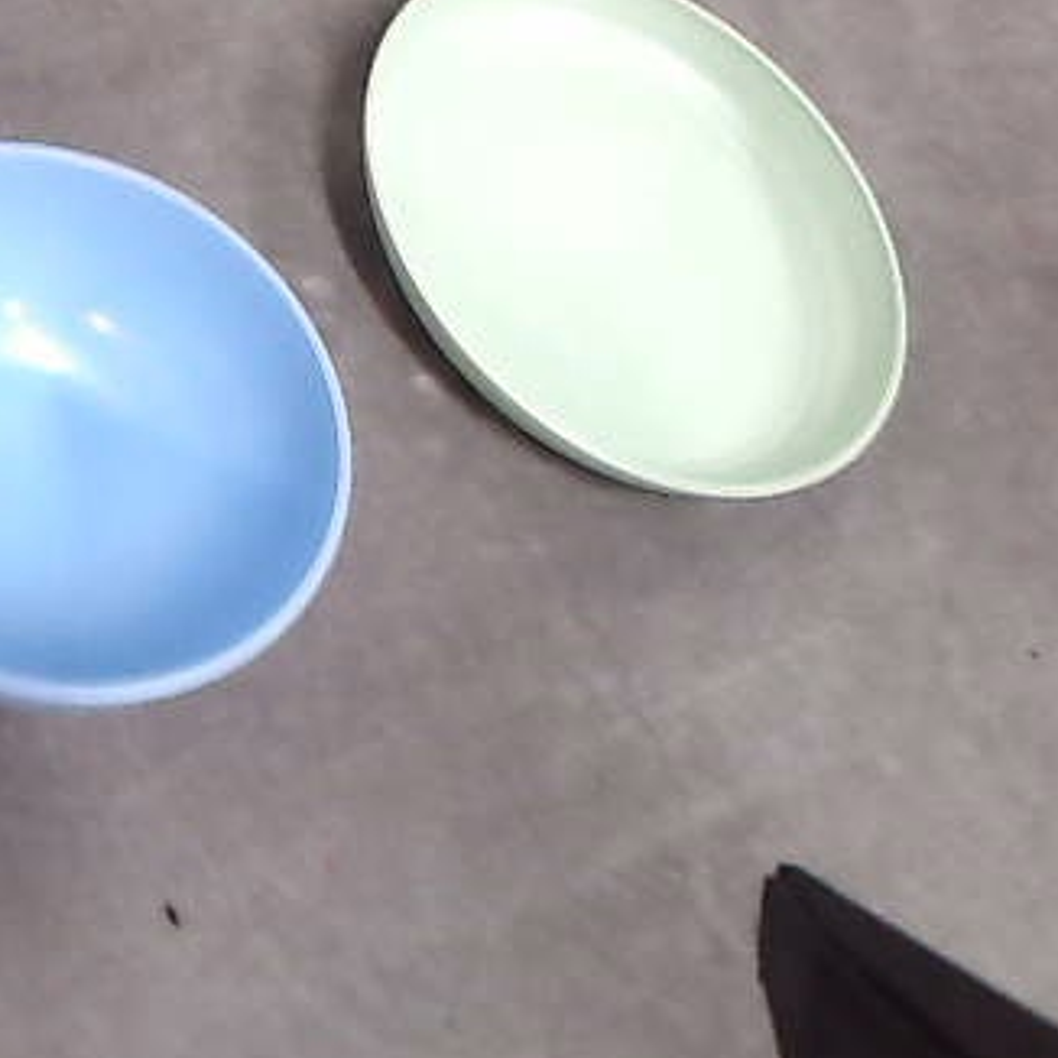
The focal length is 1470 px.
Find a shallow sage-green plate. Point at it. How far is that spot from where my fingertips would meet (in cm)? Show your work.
Where the fingertips would meet: pixel (341, 917), depth ~ 12.3 cm
Shallow sage-green plate: pixel (631, 222), depth ~ 49.7 cm
Ahead = object depth - fingertip depth = 49.7 - 12.3 = 37.4 cm
Right of the fingertips ~ 10.1 cm
Down from the fingertips ~ -14.5 cm
Total distance = sqrt(ahead**2 + right**2 + down**2) = sqrt(37.4**2 + 10.1**2 + (-14.5)**2) = 41.4 cm
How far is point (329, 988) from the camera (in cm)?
35.5
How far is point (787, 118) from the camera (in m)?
0.52
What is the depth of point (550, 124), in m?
0.50
